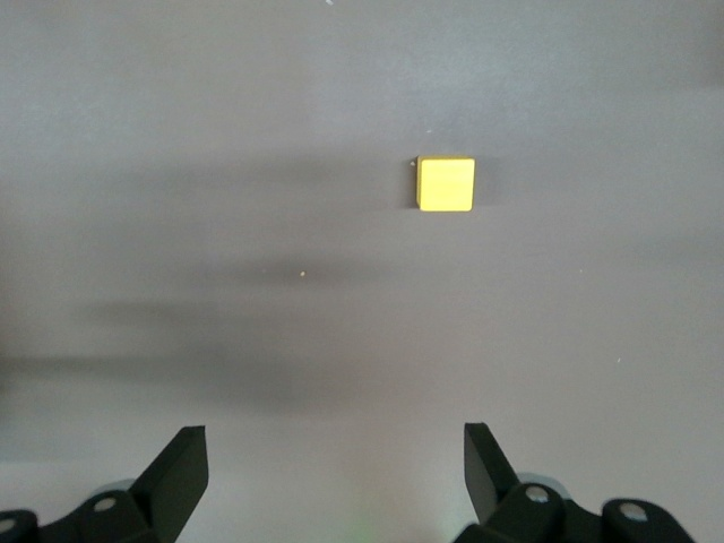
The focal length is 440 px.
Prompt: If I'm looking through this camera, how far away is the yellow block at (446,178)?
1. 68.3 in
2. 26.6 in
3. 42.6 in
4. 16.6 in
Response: 4. 16.6 in

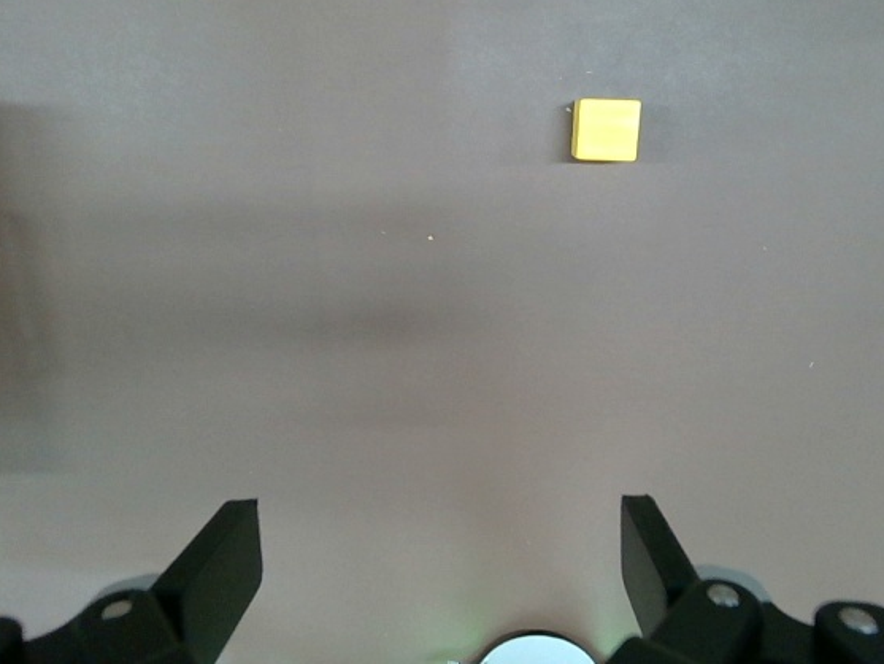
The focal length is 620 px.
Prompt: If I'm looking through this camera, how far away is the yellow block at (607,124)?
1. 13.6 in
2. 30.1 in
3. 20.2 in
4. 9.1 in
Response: 3. 20.2 in

